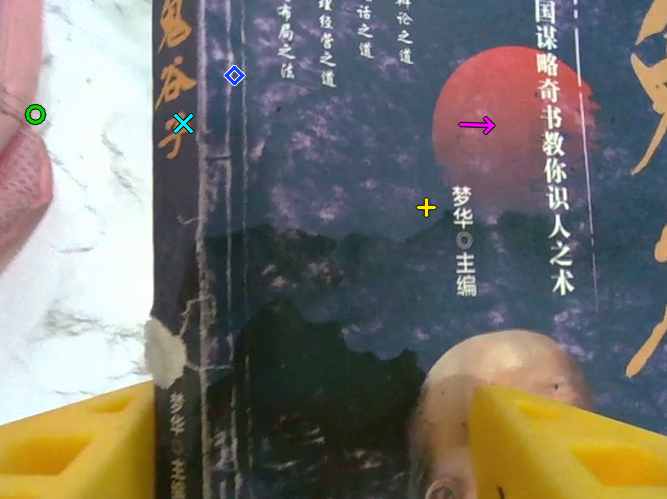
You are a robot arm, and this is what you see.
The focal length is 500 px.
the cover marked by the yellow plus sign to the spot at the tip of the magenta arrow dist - 2.1 cm.
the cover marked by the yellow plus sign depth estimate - 8.9 cm.
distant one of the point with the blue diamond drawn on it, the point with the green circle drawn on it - The point with the green circle drawn on it.
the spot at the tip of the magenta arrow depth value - 9.4 cm.
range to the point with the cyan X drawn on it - 7.5 cm.
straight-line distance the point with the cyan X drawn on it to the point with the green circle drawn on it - 21.6 cm.
